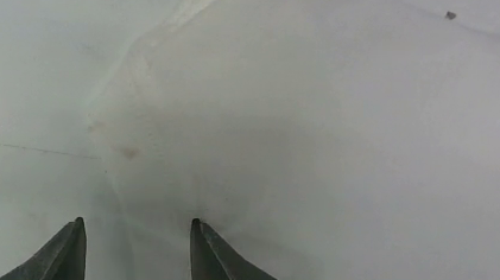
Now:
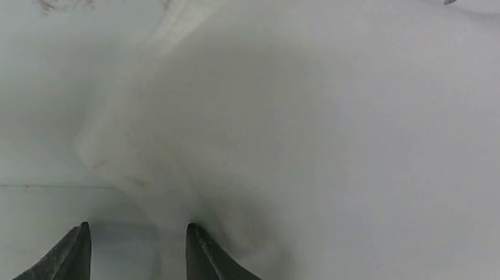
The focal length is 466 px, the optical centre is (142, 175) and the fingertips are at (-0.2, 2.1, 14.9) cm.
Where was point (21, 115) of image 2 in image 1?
[45, 83]
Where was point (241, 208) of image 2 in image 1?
[242, 195]
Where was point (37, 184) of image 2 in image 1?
[53, 150]
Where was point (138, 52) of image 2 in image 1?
[154, 33]
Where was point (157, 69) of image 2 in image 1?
[168, 47]
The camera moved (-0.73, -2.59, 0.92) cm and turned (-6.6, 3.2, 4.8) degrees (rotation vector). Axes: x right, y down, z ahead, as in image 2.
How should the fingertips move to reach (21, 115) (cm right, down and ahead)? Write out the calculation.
Same point in image 1: (45, 83)
Lens distortion: small
Without the rotation = (45, 83) rotated by (6.6, -3.2, -4.8) degrees = (4, 34)
Parallax in y = 34 - 115 = -81 px
Pixels from centre = 34 - 175 = -141 px
Depth = (focal length * move down - pixels from centre * move ahead) / parallax = (466 * (-2.59) - (-141) * 0.92) / (-81) = (-1206.94 - (-129.72)) / (-81) = -1077.22 / (-81) = 13.3 cm
Right of the camera = (x - centre x) * depth / focal length = (21 - 142) * 13.3 / 466 = -3.5 cm
Down from the camera = (y - centre y) * depth / focal length = (115 - 175) * 13.3 / 466 = -1.7 cm
Offset = (right, down, depth) - fingertips = (-3.5, -1.7, 13.3) - (-0.2, 2.1, 14.9) = (-3.3, -3.8, -1.6) cm
Would closing now pinch that exact spot? no
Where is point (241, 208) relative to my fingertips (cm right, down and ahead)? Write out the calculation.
Same point in image 1: (242, 195)
Lens distortion: small
Without the rotation = (242, 195) rotated by (6.6, -3.2, -4.8) degrees = (214, 134)
Parallax in y = 134 - 208 = -74 px
Pixels from centre = 134 - 175 = -41 px
Depth = (focal length * move down - pixels from centre * move ahead) / parallax = (466 * (-2.59) - (-41) * 0.92) / (-74) = (-1206.94 - (-37.72)) / (-74) = -1169.22 / (-74) = 15.8 cm
Right of the camera = (x - centre x) * depth / focal length = (241 - 142) * 15.8 / 466 = 3.4 cm
Down from the camera = (y - centre y) * depth / focal length = (208 - 175) * 15.8 / 466 = 1.1 cm
Offset = (right, down, depth) - fingertips = (3.4, 1.1, 15.8) - (-0.2, 2.1, 14.9) = (3.6, -1.0, 0.9) cm
Would closing now pinch that exact spot? maybe
